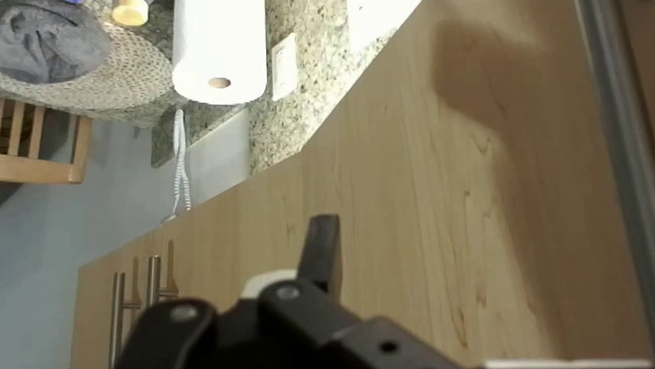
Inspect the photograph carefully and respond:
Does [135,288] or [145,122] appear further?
[145,122]

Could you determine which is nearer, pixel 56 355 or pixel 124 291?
pixel 124 291

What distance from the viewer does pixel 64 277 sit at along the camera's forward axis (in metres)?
2.042

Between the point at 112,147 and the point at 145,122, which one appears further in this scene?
the point at 112,147

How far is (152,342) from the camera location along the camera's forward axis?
10.3 centimetres

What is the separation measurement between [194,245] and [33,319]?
1.871 meters

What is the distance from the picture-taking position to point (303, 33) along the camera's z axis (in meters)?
1.113

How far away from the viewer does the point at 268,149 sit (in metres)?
1.142

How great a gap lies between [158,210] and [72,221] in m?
0.691

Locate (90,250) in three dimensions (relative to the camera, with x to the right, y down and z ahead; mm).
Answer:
(-714, 201, 1875)

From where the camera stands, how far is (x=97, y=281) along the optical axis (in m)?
0.843

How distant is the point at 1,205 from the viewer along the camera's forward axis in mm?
2917

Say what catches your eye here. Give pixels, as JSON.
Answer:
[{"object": "bar handle", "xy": [621, 99]}]

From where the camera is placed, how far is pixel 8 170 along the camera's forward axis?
1.633 metres

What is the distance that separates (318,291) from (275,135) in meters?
1.025

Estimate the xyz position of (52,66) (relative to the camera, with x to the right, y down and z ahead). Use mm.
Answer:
(-509, -221, 1156)

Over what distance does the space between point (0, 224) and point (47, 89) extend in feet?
5.909

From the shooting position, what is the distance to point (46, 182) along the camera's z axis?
168.7 centimetres
